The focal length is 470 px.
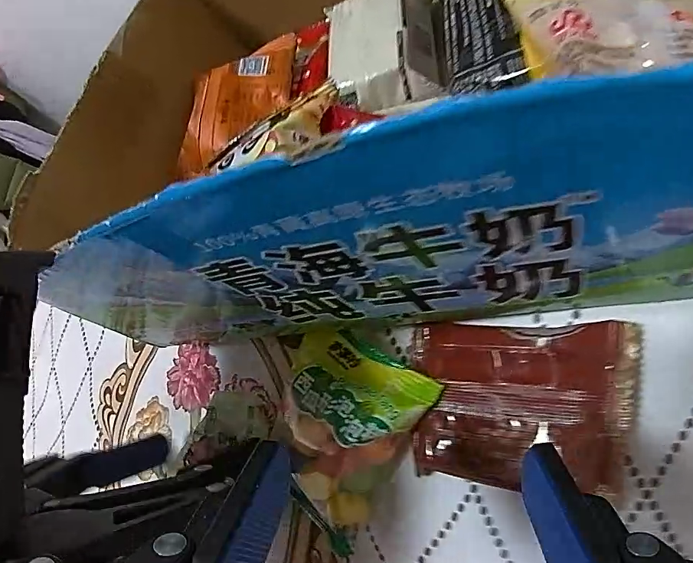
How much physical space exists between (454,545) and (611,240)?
0.415ft

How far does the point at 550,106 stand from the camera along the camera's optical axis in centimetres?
7.0

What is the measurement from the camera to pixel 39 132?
1.507 metres

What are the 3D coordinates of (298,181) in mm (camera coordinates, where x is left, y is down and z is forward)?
(10, -21, 98)

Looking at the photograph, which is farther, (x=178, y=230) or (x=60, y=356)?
(x=60, y=356)

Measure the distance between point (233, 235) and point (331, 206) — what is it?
3.1 centimetres

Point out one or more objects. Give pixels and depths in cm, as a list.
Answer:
- dark red packet (521, 397): 15.9 cm
- cardboard box (484, 239): 11.7 cm
- green candy bag (356, 412): 17.9 cm

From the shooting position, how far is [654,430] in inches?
5.19

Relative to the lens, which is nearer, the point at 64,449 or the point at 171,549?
the point at 171,549

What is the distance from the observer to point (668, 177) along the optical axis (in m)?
0.081

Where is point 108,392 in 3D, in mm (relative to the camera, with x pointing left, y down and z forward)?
(174, 75, 305)

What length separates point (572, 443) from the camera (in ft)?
0.467

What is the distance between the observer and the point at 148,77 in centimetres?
26.7

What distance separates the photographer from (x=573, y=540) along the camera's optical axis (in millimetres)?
67

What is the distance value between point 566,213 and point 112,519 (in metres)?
0.145

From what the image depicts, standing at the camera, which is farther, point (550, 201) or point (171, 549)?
point (550, 201)

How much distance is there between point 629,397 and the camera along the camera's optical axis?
138mm

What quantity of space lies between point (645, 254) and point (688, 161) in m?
0.047
